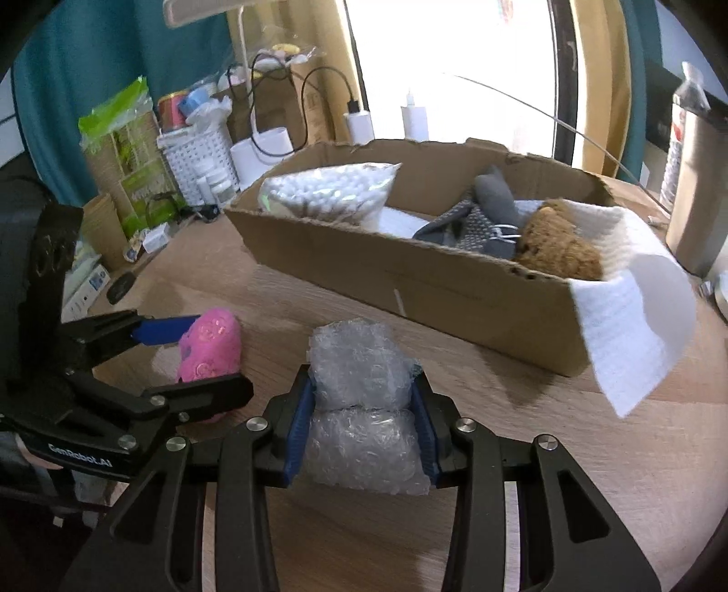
### Which is farther away in this picture, the brown plush bear at pixel (554, 246) or the point at (327, 192)?
A. the brown plush bear at pixel (554, 246) B. the point at (327, 192)
B

### Which is farther away in this picture, the grey knitted toy at pixel (482, 219) or the point at (547, 392)?
A. the grey knitted toy at pixel (482, 219) B. the point at (547, 392)
A

### Which is farther away in this picture, the open cardboard box at pixel (409, 278) or the point at (430, 255)?
A. the point at (430, 255) B. the open cardboard box at pixel (409, 278)
B

### Which is farther away in this picture, the point at (505, 275) or the point at (441, 200)?
A. the point at (505, 275) B. the point at (441, 200)
B

### Which is farther away in this picture, the point at (189, 418) or the point at (155, 232)?
A. the point at (155, 232) B. the point at (189, 418)
A

### What's the 3D distance the open cardboard box at pixel (409, 278) to the grey knitted toy at pixel (482, 219)?
A. 0.06 m B. 0.11 m
A

### For the log: distance between the brown plush bear at pixel (554, 246) and the point at (327, 192)?
A. 0.12 m B. 0.21 m
A

